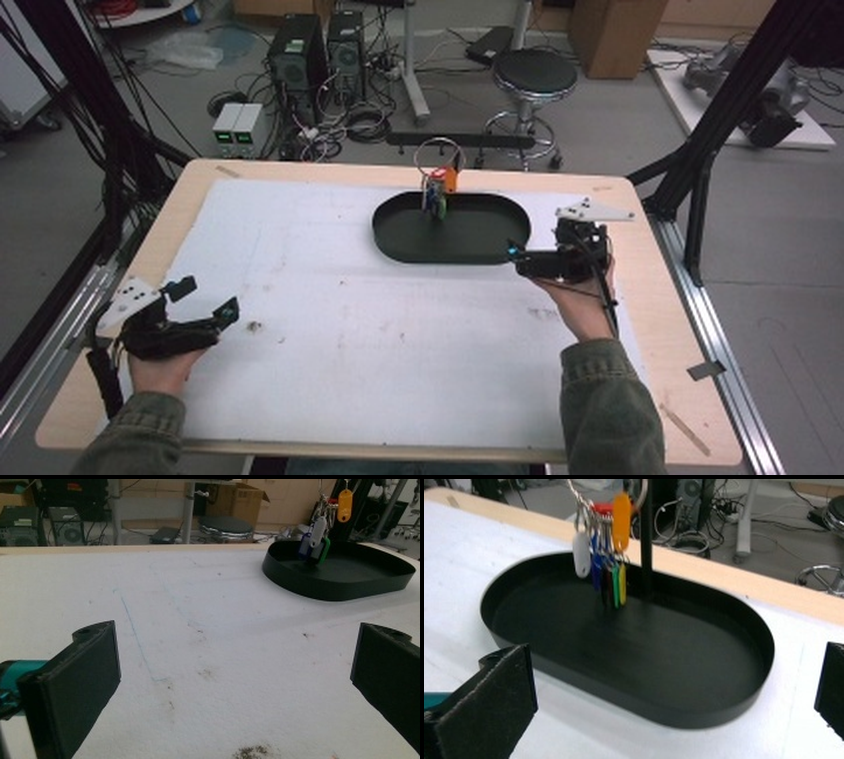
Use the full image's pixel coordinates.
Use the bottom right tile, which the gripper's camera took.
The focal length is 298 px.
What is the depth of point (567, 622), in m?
0.324
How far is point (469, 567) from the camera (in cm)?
39.3
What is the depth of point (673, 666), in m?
0.283
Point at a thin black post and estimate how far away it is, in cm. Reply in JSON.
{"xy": [648, 540], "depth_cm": 28.9}
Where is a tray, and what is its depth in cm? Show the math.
Pixel: (661, 658)
Edge pixels: (486, 589), (763, 681)
Apparent span = √((763 - 486)² + (681 - 589)²) = 292 px
Physical span ≈ 29.4 cm
Depth = focal length · physical span / apparent span = 298 · 29.4 / 292 = 30.0 cm
